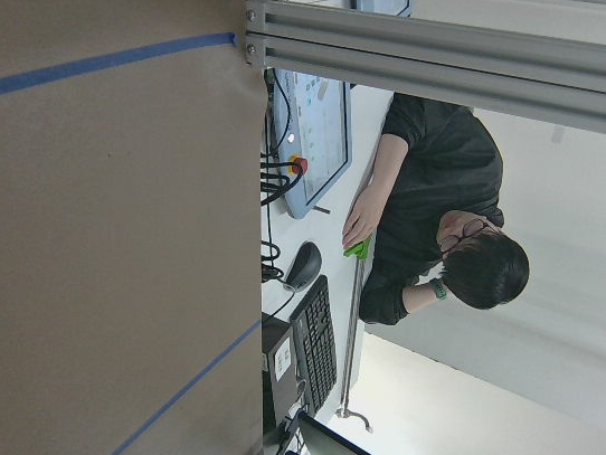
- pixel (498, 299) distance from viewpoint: 128.9 cm
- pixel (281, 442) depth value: 113.3 cm
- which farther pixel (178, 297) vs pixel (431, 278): pixel (431, 278)
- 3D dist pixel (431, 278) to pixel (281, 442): 66.9 cm
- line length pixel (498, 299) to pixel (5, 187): 117.6 cm
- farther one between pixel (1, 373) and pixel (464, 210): pixel (464, 210)
